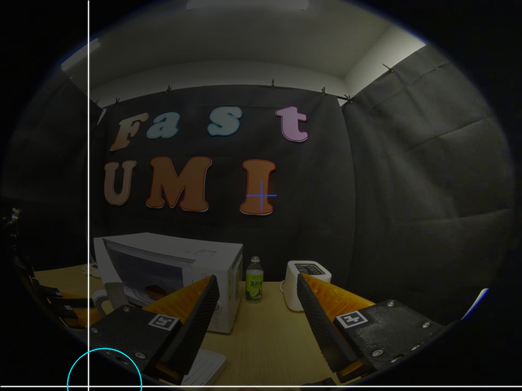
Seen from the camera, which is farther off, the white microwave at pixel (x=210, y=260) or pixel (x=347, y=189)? Pixel (x=347, y=189).
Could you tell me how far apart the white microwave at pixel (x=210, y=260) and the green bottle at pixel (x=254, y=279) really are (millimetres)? Around 243 millimetres.
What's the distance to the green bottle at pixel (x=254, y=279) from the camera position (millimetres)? Around 503 millimetres.
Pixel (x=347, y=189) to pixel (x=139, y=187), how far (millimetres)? Around 1111 millimetres.
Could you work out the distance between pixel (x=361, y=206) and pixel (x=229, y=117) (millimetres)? Around 883 millimetres.
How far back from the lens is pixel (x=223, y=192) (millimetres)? Around 792 millimetres.
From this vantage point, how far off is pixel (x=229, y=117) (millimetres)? Around 855 millimetres.
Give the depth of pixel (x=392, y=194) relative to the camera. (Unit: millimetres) Around 615 millimetres.
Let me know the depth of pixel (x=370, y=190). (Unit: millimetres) Around 745 millimetres.
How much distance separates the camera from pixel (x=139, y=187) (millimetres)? Around 758 millimetres.
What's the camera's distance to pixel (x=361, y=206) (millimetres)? Around 784 millimetres.
